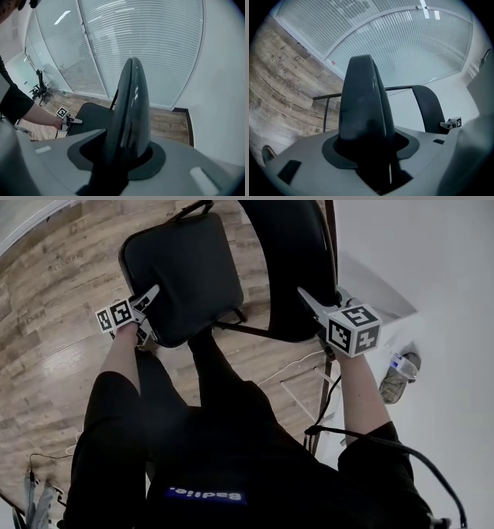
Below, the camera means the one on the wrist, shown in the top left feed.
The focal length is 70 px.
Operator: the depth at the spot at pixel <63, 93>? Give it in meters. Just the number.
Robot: 1.572
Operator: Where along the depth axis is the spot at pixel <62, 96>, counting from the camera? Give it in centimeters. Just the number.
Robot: 152.5
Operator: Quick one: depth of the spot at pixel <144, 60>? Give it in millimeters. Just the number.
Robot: 595
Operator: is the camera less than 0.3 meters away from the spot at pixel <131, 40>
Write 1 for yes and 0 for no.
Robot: 0
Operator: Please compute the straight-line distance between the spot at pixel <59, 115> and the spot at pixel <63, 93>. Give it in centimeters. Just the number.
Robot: 186.4
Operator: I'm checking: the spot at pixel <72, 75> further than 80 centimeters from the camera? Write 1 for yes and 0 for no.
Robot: 1
